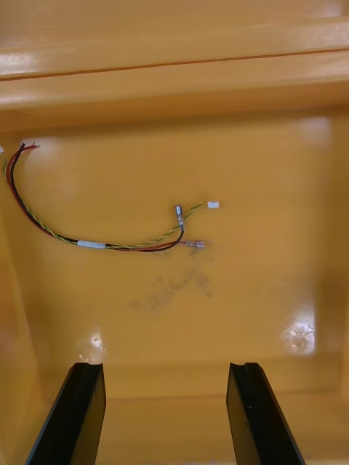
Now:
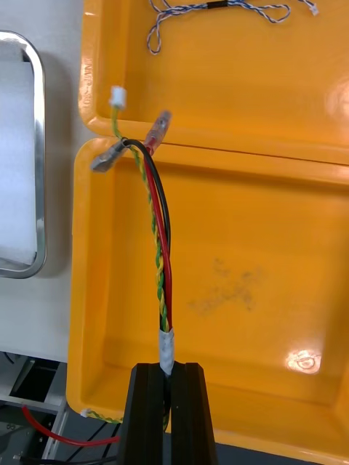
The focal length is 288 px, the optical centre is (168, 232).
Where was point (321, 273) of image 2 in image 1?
[290, 227]
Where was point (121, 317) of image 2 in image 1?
[52, 342]
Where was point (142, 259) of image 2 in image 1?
[55, 261]
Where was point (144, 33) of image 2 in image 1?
out of view
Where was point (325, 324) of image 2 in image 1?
[309, 291]
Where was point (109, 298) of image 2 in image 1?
[28, 321]
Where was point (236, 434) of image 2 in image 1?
[224, 461]
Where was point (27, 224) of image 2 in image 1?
out of view
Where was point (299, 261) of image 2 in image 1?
[259, 218]
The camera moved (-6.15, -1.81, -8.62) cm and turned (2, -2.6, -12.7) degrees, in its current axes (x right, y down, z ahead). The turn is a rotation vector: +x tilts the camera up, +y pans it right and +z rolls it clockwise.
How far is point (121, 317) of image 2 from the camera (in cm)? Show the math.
Same point in image 1: (52, 342)
Lens distortion: small
With the camera's turn undone = (52, 342) rotated by (-2, 2.6, 12.7) degrees = (43, 325)
Shift in x = 43 - 121 = -78 px
Pixels from centre = 43 - 168 = -125 px
Depth = (focal length * move right - pixels from centre * move ahead) / shift = (288 * (-6.15) - (-125) * (-8.62)) / (-78) = (-1771.2 - 1077.5) / (-78) = -2848.7 / (-78) = 36.5 cm
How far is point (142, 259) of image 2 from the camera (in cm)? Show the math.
Same point in image 1: (55, 261)
Lens distortion: small
With the camera's turn undone = (55, 261) rotated by (-2, 2.6, 12.7) degrees = (65, 247)
Shift in x = 65 - 142 = -77 px
Pixels from centre = 65 - 168 = -103 px
Depth = (focal length * move right - pixels from centre * move ahead) / shift = (288 * (-6.15) - (-103) * (-8.62)) / (-77) = (-1771.2 - 887.86) / (-77) = -2659.06 / (-77) = 34.5 cm
